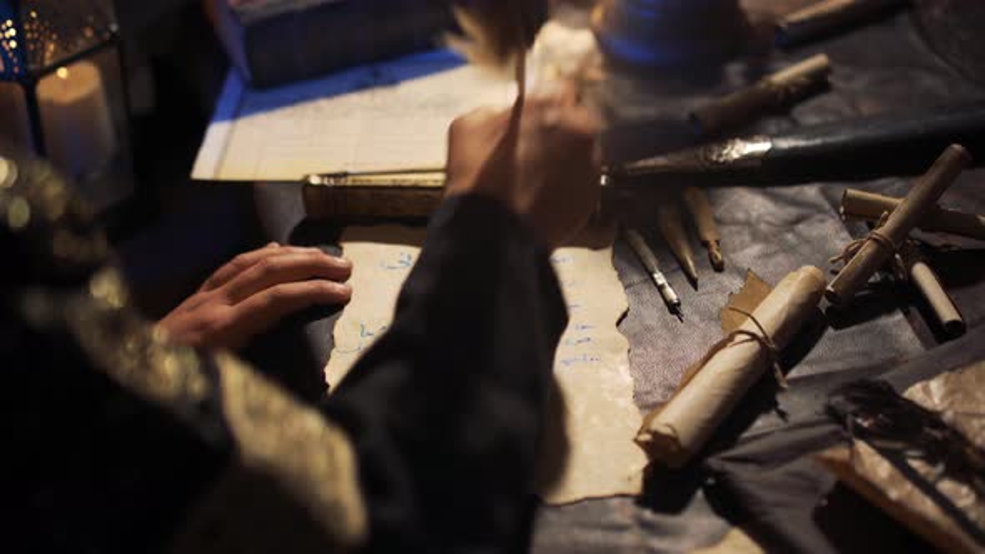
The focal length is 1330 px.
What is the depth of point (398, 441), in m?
0.793
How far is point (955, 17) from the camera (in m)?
1.343
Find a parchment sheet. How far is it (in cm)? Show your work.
Position in the image: (573, 364)
Endpoints: (343, 244), (643, 454)
Apparent size = √((643 − 343)² + (454 − 244)²) = 366 px
Real size ≈ 27.9 cm
Distance from the camera = focal length × real size ÷ apparent size = 1330 × 27.9 ÷ 366 = 101.4 cm
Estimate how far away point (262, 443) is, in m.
0.768
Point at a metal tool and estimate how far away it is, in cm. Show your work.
Position in the image: (655, 272)
Endpoints: (628, 229), (683, 321)
Apparent size = √((683 − 628)² + (321 − 229)²) = 107 px
Real size ≈ 8.7 cm
Distance from the camera = focal length × real size ÷ apparent size = 1330 × 8.7 ÷ 107 = 108.1 cm
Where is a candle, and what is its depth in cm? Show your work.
Position in the image: (77, 119)
Endpoints: (70, 65), (84, 177)
Apparent size = √((84 − 70)² + (177 − 65)²) = 113 px
Real size ≈ 11.7 cm
Distance from the camera = focal length × real size ÷ apparent size = 1330 × 11.7 ÷ 113 = 137.7 cm
